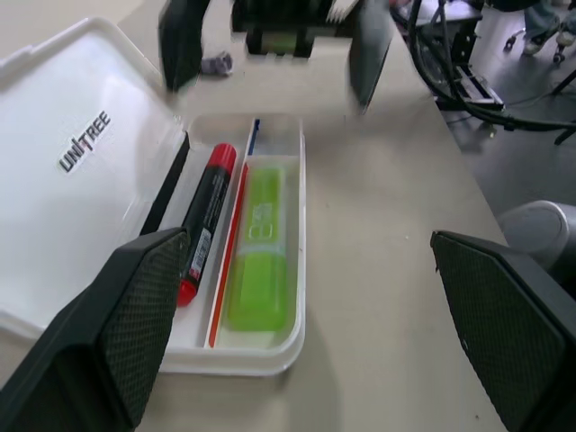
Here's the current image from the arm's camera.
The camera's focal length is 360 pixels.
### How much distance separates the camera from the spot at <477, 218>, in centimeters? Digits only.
21.1

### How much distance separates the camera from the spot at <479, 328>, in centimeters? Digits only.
7.8

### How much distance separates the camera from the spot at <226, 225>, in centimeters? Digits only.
21.1

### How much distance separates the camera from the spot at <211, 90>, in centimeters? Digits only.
33.4

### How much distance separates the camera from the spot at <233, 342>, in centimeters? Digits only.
15.7

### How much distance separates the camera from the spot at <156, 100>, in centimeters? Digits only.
25.2

